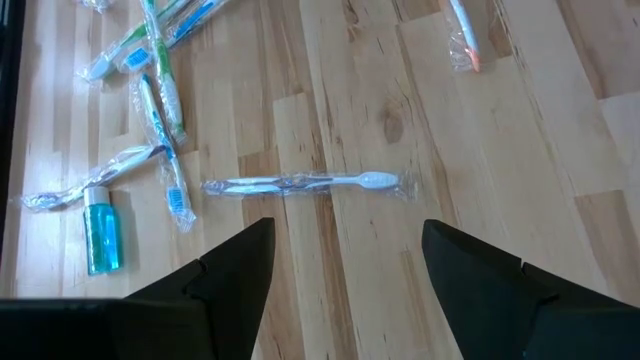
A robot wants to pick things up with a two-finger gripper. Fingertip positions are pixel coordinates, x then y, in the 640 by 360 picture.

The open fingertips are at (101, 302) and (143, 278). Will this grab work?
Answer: No

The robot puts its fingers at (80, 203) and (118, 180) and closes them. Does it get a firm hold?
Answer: No

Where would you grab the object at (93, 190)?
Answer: [[80, 215], [125, 188]]

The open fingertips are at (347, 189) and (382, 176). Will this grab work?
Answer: No

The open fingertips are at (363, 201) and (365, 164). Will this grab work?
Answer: Yes

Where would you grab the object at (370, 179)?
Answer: [[350, 166], [350, 199]]

